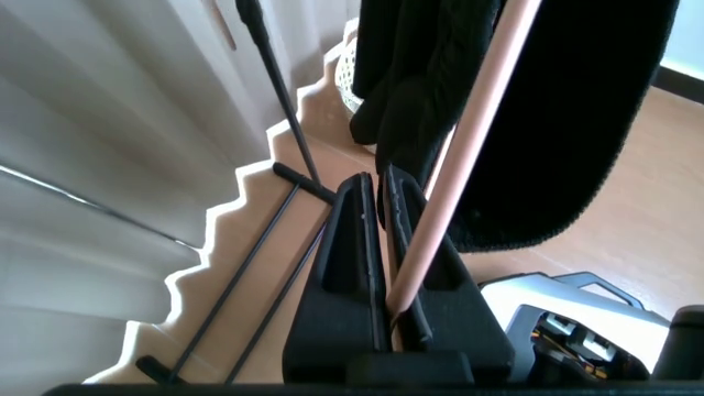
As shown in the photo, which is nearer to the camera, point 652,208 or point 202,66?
point 202,66

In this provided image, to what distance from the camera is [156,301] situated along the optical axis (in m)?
1.17

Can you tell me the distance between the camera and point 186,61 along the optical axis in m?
0.84

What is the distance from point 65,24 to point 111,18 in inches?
3.11

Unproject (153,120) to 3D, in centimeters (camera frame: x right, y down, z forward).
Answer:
(-46.7, -18.9, 86.1)

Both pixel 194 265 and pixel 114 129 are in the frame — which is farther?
pixel 194 265

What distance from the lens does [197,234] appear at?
4.100ft

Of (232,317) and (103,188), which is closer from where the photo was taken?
(103,188)

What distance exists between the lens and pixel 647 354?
86.3cm

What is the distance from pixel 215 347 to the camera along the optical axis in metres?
1.18

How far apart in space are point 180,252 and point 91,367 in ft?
1.30

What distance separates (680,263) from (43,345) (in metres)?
1.82

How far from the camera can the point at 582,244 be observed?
3.891 feet

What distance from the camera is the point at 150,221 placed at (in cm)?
101.3

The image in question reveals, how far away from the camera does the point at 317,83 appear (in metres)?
1.45

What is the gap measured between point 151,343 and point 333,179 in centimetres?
82.7

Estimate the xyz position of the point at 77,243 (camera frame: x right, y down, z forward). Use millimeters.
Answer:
(-630, 103, 834)

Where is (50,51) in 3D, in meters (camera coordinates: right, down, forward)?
(-0.502, -0.250, 0.604)

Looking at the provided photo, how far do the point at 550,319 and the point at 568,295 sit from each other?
101mm

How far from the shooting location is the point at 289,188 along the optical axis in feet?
4.42

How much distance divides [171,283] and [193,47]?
2.611ft
